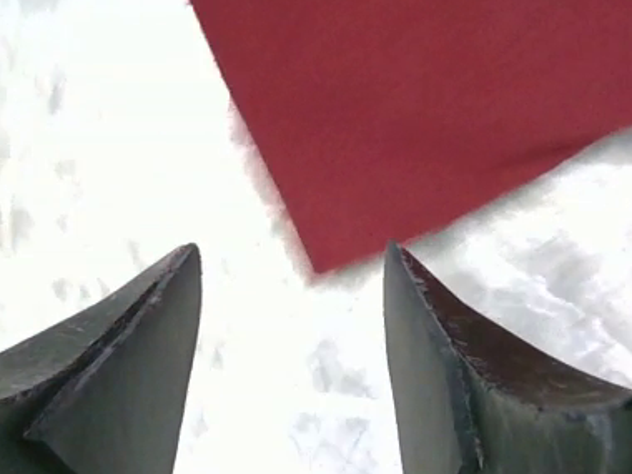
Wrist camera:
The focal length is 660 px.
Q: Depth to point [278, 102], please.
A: Around 24.9 cm
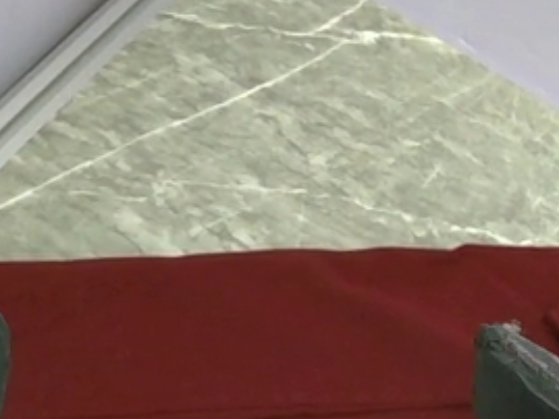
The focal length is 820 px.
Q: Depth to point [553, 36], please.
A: Around 62.7 cm
